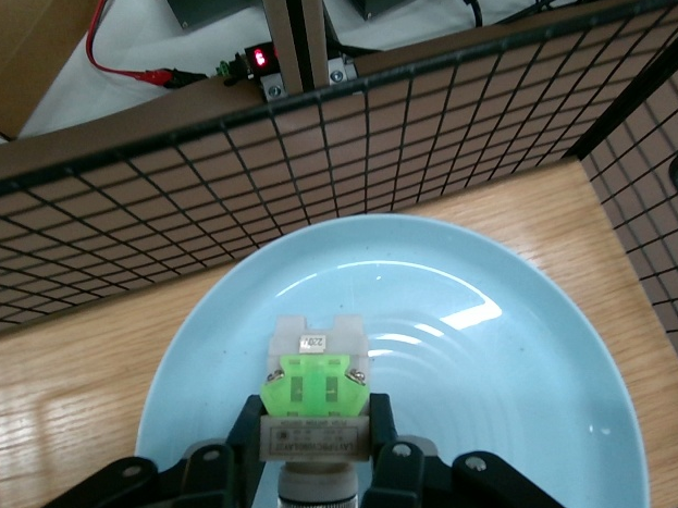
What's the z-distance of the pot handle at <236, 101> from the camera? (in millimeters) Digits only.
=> not visible
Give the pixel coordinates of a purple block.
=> not found
What's the distance between the plate at <516, 363> and the point at <284, 182>? (in millimeters) Digits only.
=> 121
how much deeper in the frame is the point at <324, 73> than the point at <222, 146>
(in millimeters) Digits only.
=> 201
How far is the point at <460, 337> from where the picture was taken? (in millimeters) Digits only.
=> 179
